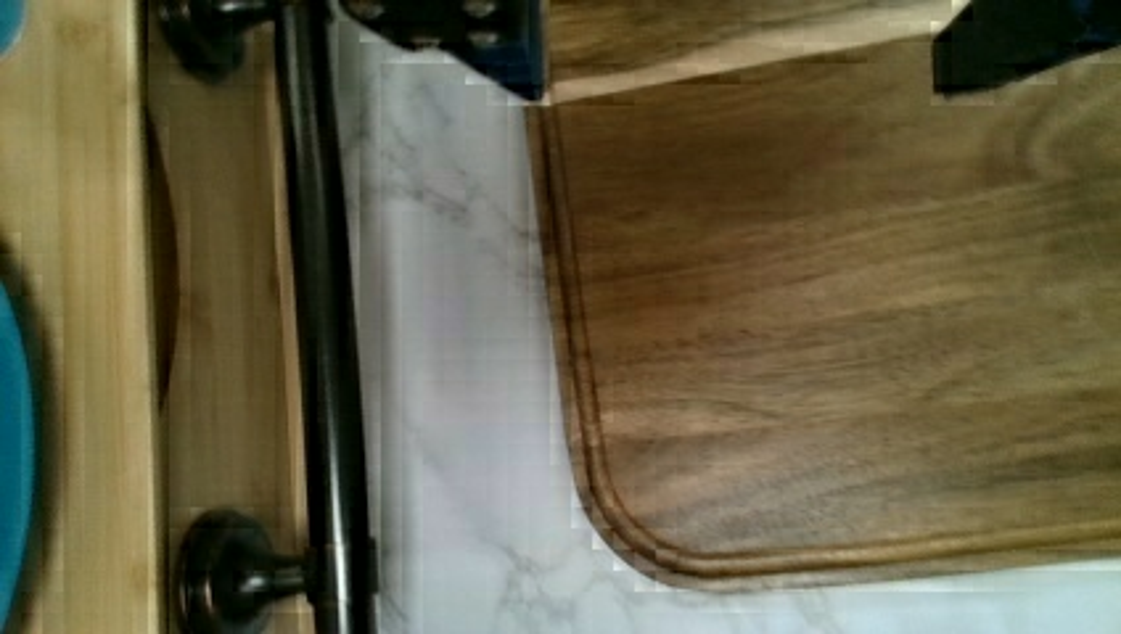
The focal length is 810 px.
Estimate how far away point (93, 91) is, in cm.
28.1
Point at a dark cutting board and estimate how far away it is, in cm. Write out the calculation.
Pixel: (834, 236)
Endpoints: (821, 59), (870, 577)
Size in pixels = √((870 − 821)² + (577 − 59)²) = 520 px
Actual size ≈ 22.2 cm
Distance from the camera = focal length × actual size / size in pixels = 810 × 22.2 / 520 = 34.6 cm
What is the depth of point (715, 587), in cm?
33.5
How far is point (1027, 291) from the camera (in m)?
0.33
